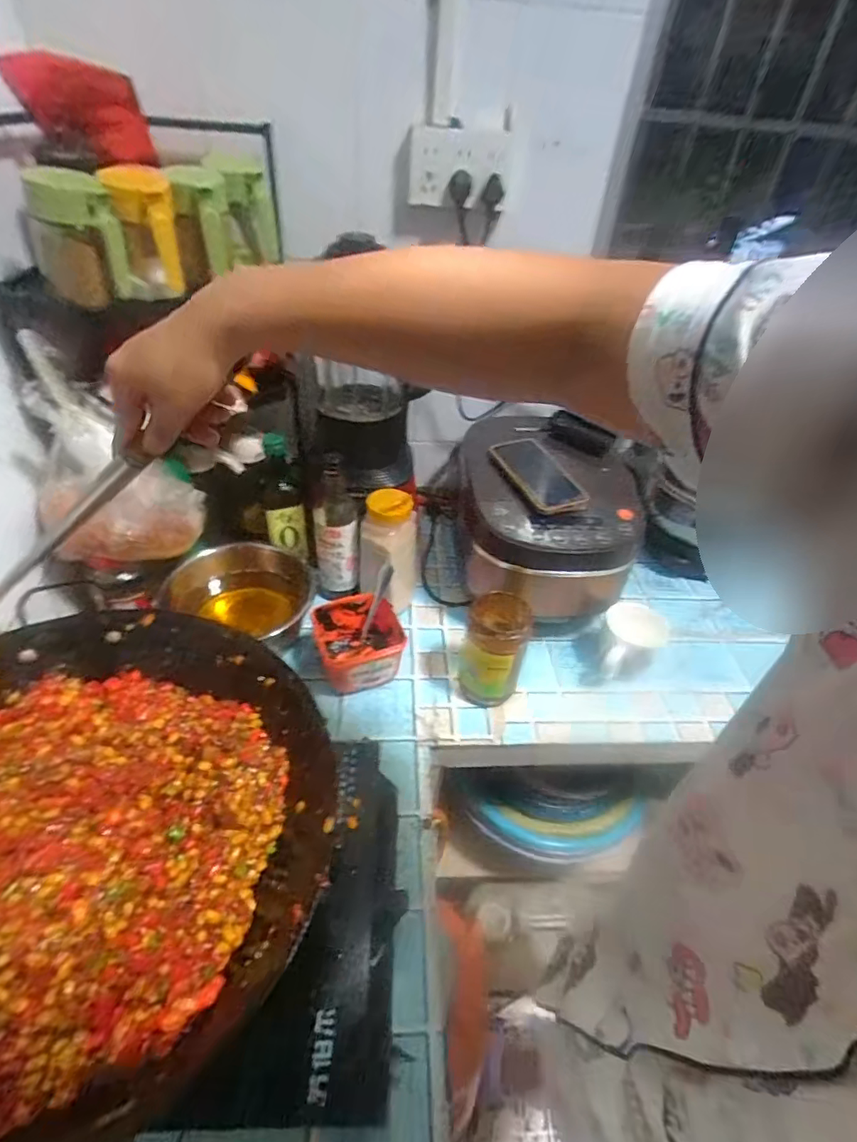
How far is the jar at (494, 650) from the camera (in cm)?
73.4
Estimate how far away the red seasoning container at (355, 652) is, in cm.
76.8
